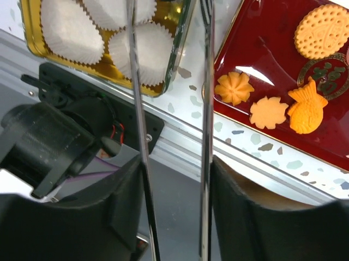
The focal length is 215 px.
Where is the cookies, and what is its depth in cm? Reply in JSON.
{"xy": [272, 103], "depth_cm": 24.9}
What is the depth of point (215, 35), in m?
0.240
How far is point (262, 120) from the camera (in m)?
0.262
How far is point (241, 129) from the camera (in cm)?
29.4
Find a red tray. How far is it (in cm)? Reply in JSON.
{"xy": [256, 49], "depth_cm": 23.4}
